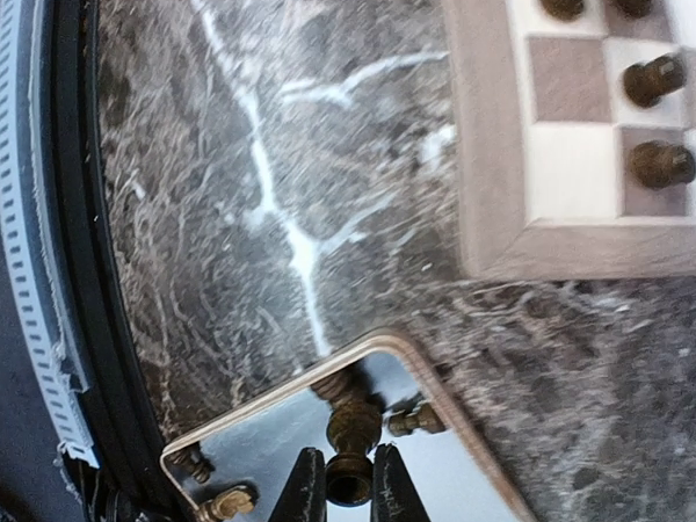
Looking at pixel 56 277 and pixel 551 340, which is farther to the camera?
pixel 56 277

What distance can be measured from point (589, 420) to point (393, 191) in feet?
0.451

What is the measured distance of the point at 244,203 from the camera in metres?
0.168

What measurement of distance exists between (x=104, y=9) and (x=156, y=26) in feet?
0.159

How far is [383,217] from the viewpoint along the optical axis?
0.155 meters

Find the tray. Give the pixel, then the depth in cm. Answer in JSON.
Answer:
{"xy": [486, 504], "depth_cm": 16.9}

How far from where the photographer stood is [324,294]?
6.60 inches

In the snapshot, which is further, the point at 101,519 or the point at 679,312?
the point at 101,519

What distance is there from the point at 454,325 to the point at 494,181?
6.4 cm

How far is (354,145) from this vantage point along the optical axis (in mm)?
152

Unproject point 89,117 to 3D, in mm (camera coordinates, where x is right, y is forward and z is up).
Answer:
(-144, 181, 80)

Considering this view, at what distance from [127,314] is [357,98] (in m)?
0.166

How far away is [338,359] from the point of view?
0.553 feet

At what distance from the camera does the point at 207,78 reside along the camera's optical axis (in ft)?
0.527

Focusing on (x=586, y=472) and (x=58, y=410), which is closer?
(x=586, y=472)

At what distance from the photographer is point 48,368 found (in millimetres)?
228

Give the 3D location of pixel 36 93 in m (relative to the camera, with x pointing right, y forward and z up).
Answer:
(-0.199, 0.184, 0.107)

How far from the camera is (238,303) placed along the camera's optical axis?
178 mm
